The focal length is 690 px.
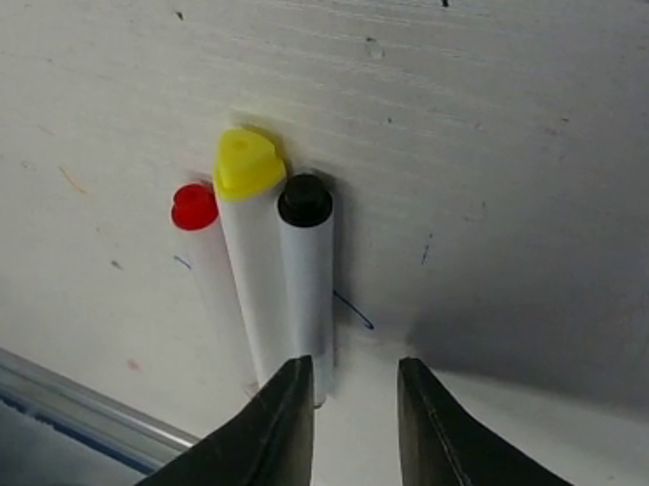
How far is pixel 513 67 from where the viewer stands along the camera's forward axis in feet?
0.286

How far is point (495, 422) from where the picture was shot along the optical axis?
15.6 cm

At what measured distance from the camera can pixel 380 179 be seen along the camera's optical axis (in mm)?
115

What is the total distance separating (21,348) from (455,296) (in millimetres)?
249

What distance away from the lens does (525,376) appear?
13.7cm

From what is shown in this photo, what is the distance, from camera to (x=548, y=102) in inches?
3.48

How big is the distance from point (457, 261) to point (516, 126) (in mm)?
34

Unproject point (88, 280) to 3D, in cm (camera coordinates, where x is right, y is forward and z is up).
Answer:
(-7.2, 21.3, -1.1)

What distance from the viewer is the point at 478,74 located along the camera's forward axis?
91mm

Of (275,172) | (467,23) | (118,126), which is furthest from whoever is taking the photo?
(118,126)

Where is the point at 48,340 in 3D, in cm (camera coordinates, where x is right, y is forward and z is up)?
(-11.1, 28.3, -3.9)

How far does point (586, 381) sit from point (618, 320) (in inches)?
0.84

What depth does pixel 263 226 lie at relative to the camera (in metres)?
0.128

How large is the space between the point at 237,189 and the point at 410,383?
47mm

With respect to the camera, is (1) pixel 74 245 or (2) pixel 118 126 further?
(1) pixel 74 245

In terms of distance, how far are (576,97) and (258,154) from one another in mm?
54

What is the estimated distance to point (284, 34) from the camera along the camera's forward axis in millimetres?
102

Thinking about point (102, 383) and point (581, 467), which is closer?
point (581, 467)

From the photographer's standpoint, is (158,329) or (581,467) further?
(158,329)

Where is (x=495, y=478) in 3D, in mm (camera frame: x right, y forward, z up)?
(21, 84, -29)

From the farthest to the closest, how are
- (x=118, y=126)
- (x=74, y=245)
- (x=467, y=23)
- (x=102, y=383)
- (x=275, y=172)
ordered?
(x=102, y=383), (x=74, y=245), (x=118, y=126), (x=275, y=172), (x=467, y=23)

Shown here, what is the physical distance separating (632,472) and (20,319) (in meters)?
0.233

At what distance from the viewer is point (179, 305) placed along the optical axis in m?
0.193
